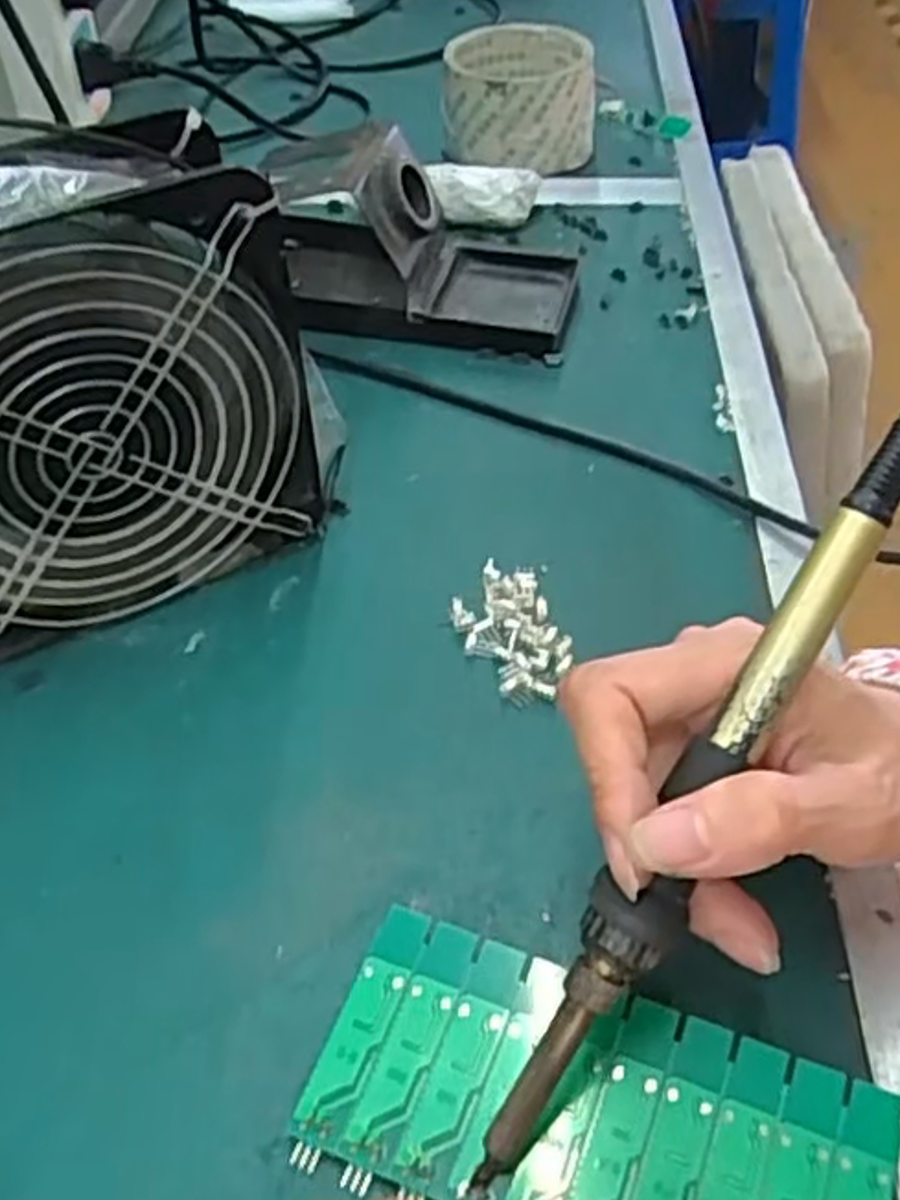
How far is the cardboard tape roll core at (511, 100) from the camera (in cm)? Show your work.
Edges: (542, 23), (542, 178)
Actual size ≈ 8.8 cm
Size in the image = 178 - 23 = 155 px
Focal length ≈ 1100 px
Distance = focal length · actual size / size in the image = 1100 · 8.8 / 155 = 62.5 cm
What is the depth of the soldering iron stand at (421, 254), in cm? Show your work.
Edges: (282, 226), (578, 264)
Actual size ≈ 14.0 cm
Size in the image = √((578 - 282)² + (264 - 226)²) = 298 px
Distance = focal length · actual size / size in the image = 1100 · 14.0 / 298 = 51.7 cm
